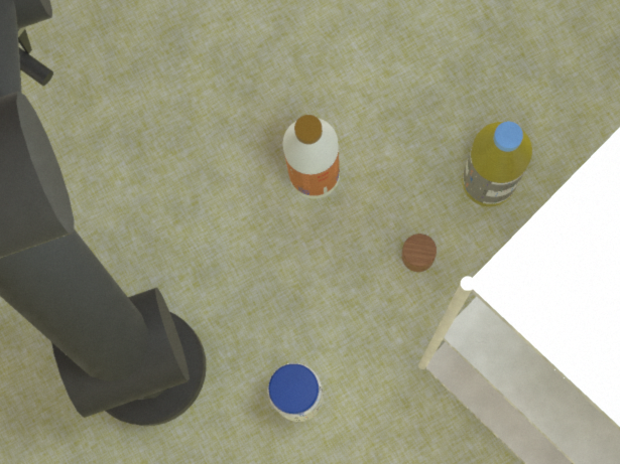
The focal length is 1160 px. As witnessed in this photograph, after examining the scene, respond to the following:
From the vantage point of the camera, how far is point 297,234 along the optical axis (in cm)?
143.8

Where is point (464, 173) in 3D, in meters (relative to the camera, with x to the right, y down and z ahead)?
(0.187, -0.071, 1.413)

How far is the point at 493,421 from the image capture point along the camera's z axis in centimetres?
136.8

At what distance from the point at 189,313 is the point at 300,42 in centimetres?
37.5

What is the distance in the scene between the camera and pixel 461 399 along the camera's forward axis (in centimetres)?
137.5

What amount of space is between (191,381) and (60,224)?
0.59 m

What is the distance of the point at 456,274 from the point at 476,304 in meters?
0.31

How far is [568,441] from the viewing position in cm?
108.1

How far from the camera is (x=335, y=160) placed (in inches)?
52.67

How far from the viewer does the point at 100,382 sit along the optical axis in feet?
3.92

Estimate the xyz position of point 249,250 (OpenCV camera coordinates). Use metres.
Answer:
(-0.075, 0.022, 1.436)

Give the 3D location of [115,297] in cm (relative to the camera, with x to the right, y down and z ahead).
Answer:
(-17.8, 6.0, 106.7)

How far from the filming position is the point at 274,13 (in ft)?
4.93

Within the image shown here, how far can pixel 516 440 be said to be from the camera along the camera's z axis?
4.468ft

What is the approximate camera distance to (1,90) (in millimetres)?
861
